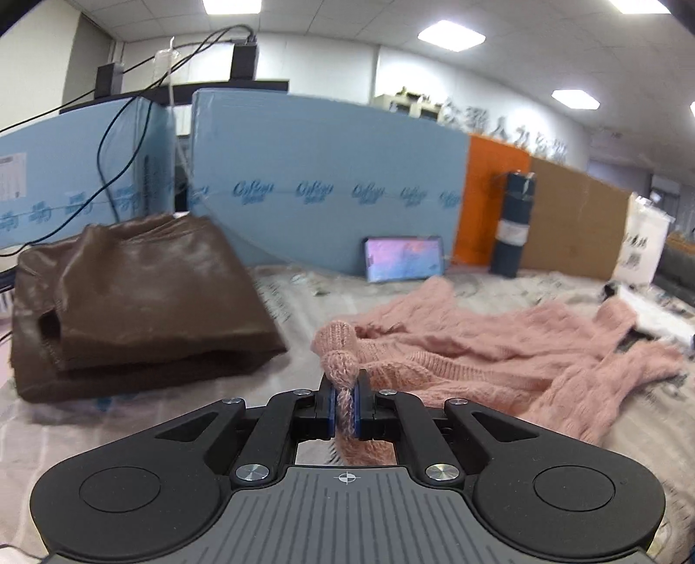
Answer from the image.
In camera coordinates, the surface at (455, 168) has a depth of 53.0cm.
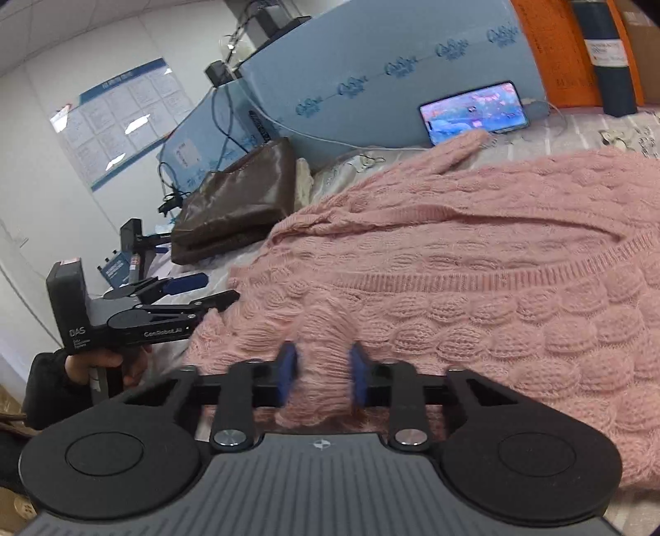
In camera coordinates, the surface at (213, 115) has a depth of 56.2cm.
